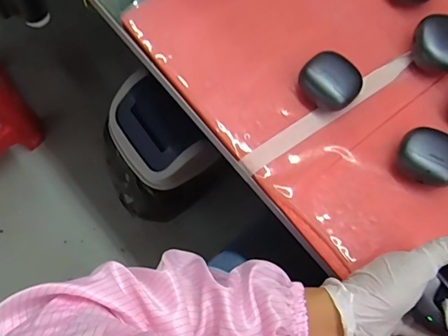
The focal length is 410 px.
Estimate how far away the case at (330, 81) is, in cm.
39.0
